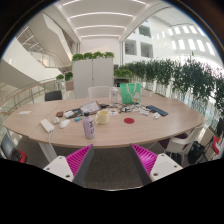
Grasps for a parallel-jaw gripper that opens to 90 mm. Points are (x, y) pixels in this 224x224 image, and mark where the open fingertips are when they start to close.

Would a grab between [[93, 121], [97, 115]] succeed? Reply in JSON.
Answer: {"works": false, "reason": "misses"}

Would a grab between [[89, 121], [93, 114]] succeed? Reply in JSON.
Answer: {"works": false, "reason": "slips"}

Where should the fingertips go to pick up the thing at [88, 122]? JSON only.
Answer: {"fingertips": [[80, 117], [93, 117]]}

